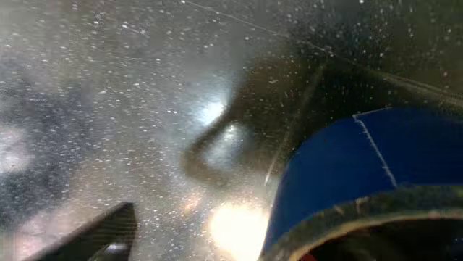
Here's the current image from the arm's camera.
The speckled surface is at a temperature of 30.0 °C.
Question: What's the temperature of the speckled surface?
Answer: The speckled surface is at 30.0 °C.

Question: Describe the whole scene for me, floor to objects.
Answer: A speckled, shiny grey-brown surface fills most of the view, with bright light reflections and thin scratch-like lines on it. A curved blue object with a worn, brownish rim and a dark opening sits at the lower right. A blurry dark shape, probably part of the gripper, pokes in at the bottom left.

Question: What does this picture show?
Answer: A close-up of a curved blue object with a worn rim over a glossy, speckled grey-brown surface, with a blurry dark shape at the bottom left.

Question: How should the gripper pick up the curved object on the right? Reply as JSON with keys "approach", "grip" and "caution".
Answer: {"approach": "come in slowly and line the fingers up with the rim", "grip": "pinch the wall at the rim with light to moderate force", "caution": "the surface is scratched and the material is unknown, so avoid squeezing hard or dragging it"}

Question: For the point seen at 347,174, what's the left/right correction for the gripper (mm)? Number only. Positive means right.
Answer: 37

